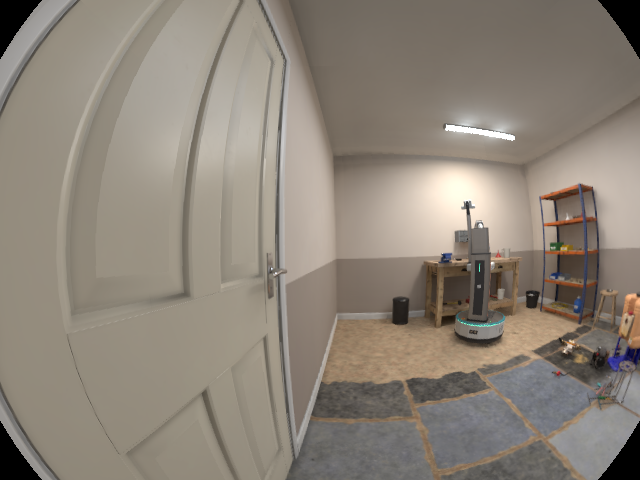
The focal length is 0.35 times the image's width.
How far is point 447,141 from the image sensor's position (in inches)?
103.28

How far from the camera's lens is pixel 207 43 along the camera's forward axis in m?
0.30

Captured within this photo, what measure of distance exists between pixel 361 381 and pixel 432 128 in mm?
2930

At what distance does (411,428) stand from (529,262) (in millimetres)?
3892

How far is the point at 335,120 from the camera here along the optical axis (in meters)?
2.35

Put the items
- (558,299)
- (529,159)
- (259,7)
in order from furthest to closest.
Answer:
(529,159)
(558,299)
(259,7)

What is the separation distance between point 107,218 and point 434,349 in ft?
8.40

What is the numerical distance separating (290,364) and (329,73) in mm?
2116

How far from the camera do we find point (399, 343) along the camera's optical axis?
221.2 centimetres

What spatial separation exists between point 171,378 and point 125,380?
9.3cm

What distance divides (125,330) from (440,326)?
3131 mm

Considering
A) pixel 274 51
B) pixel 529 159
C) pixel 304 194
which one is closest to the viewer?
pixel 274 51

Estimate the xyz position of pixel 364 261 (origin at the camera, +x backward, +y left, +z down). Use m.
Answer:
(-3.275, -0.669, 0.323)

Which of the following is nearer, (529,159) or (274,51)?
(274,51)

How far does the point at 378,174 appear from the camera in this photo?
329.6 cm

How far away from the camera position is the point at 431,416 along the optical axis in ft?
3.15

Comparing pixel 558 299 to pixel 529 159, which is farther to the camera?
pixel 529 159

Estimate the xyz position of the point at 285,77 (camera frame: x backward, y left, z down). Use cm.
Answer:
(-81.8, 15.8, -74.6)

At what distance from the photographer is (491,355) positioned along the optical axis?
4.887 ft

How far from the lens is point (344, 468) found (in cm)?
66.1

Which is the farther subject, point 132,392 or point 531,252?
point 531,252

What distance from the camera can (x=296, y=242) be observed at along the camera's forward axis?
105.7 centimetres

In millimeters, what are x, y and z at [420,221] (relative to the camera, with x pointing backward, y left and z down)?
(-3167, -1549, -285)
